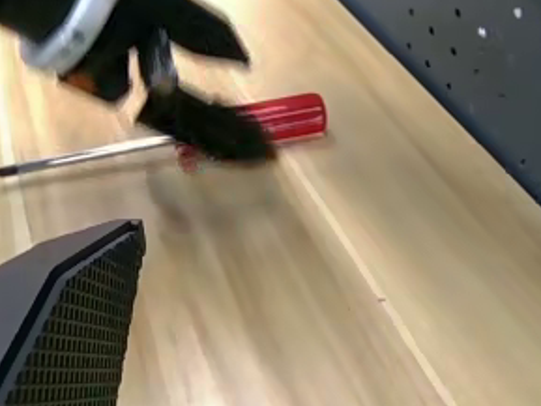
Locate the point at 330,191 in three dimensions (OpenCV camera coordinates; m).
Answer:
(0.032, -0.006, 0.385)

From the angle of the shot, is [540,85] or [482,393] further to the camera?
[540,85]

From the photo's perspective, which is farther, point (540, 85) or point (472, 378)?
point (540, 85)

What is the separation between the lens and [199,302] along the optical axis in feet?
1.109

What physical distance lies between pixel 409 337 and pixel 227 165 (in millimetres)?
147

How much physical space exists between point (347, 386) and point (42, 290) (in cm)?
23.6

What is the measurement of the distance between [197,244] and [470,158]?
0.503ft

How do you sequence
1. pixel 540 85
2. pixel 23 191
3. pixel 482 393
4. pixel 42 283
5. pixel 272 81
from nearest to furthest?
pixel 42 283, pixel 482 393, pixel 540 85, pixel 23 191, pixel 272 81

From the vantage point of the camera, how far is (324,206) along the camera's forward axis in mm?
377

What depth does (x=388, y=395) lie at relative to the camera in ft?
0.964

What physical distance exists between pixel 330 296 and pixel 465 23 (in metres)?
0.165

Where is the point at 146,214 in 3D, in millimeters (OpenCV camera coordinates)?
(-63, 6, 385)

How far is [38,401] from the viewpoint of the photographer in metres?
0.072

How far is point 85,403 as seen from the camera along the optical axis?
83mm

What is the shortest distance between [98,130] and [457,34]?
21.4 cm

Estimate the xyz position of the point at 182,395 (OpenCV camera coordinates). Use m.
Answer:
(-0.035, 0.077, 0.302)

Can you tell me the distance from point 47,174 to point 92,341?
34.7cm

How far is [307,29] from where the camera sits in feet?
1.665

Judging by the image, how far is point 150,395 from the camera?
0.303 meters

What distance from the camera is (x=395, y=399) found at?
0.958 feet

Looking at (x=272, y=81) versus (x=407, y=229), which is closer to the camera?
(x=407, y=229)

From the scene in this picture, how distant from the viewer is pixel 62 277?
3.18 inches

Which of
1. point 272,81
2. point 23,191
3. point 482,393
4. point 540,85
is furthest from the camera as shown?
point 272,81
